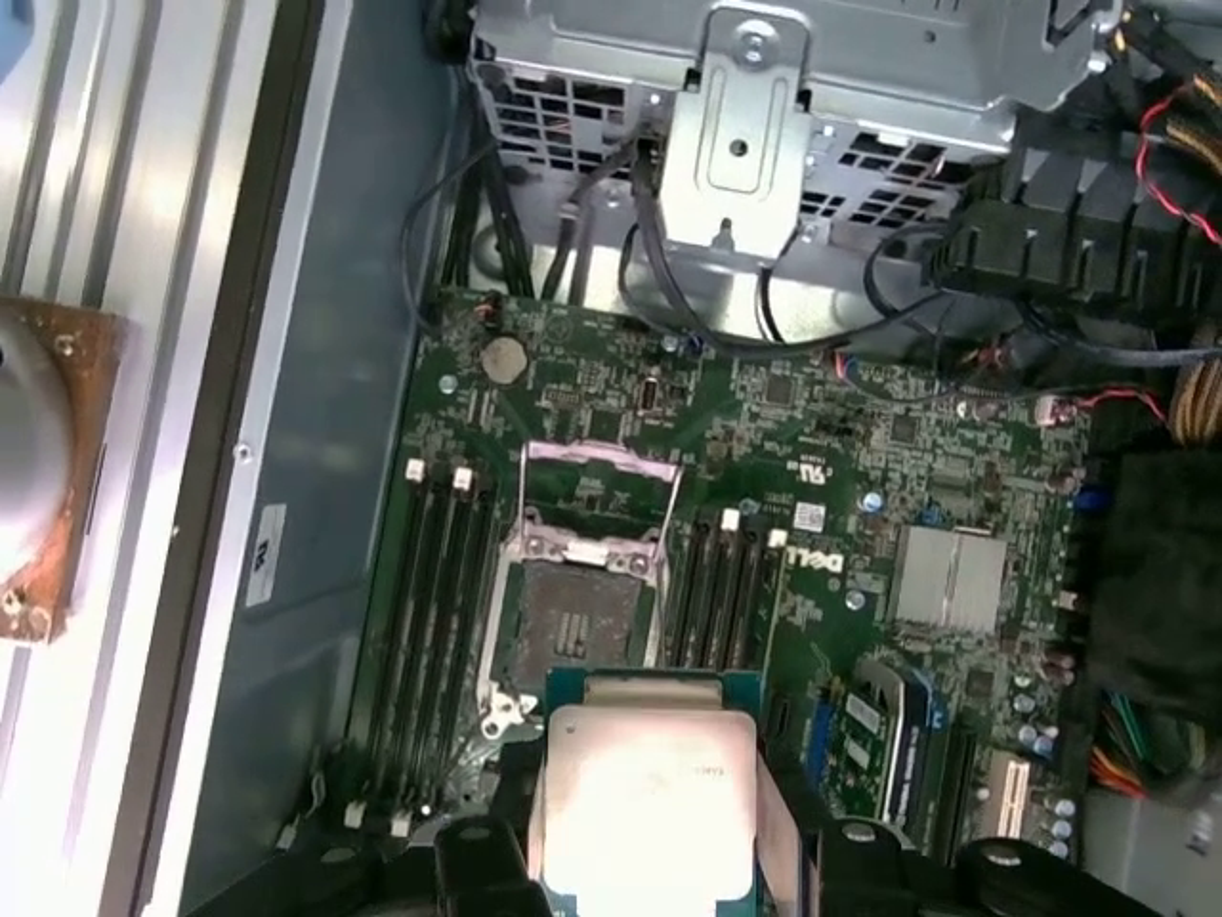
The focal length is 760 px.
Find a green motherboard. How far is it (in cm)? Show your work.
Pixel: (617, 495)
Opposite edges: (381, 545), (1060, 607)
Span in pixels = sqrt((1060 - 381)**2 + (607 - 545)**2) = 682 px
Real span ~ 30.3 cm
Depth = focal length * real span / span in pixels = 760 * 30.3 / 682 = 33.8 cm
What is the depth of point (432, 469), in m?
0.322
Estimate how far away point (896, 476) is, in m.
0.338
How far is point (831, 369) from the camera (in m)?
0.339
